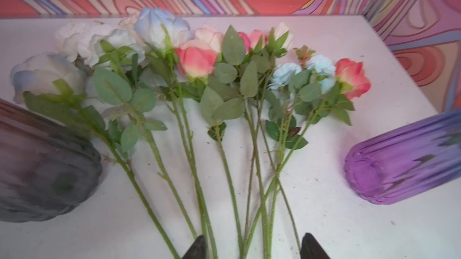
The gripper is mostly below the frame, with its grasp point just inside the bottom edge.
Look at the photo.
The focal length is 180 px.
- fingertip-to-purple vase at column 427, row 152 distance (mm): 247
